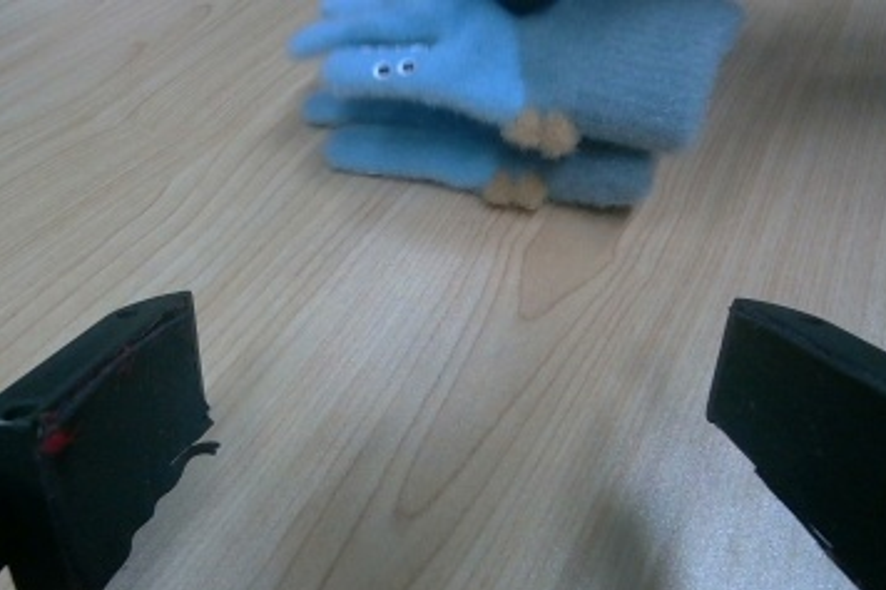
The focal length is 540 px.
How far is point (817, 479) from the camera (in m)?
0.073
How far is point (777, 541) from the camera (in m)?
0.105
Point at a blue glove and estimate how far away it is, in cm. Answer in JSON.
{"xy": [593, 68], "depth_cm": 14.0}
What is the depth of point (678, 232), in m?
0.156
